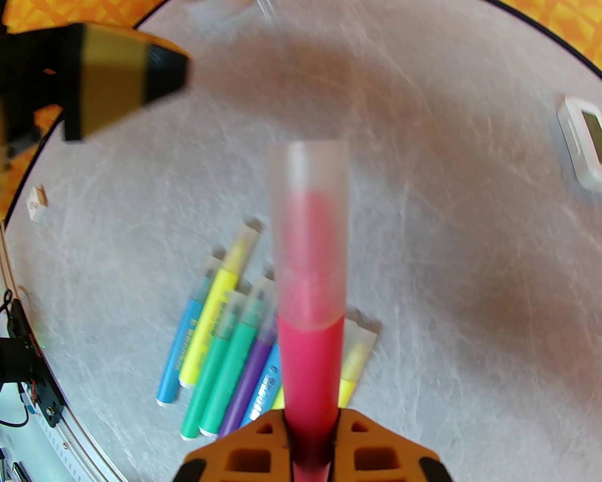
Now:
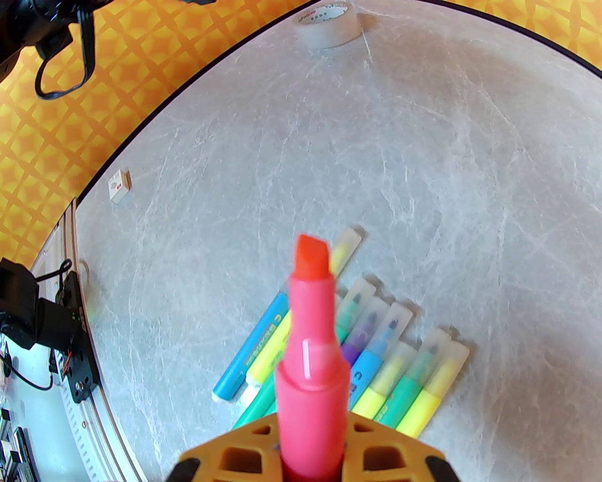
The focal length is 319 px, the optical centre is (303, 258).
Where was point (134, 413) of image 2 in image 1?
[101, 426]
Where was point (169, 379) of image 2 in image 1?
[120, 390]
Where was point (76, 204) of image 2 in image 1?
[4, 227]
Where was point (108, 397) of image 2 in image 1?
[76, 416]
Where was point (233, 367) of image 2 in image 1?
[168, 371]
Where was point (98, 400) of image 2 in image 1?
[69, 420]
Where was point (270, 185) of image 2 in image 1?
[167, 184]
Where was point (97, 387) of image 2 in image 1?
[64, 408]
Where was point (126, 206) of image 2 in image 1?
[46, 224]
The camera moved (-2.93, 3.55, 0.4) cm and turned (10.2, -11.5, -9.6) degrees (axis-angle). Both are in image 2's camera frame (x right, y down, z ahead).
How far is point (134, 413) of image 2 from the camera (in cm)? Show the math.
Match in image 1: (101, 426)
Lens distortion: too large to triangulate
Depth ~ 24.8 cm
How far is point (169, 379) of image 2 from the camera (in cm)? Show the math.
Match in image 1: (120, 390)
Lens distortion: too large to triangulate
Depth ~ 24.8 cm
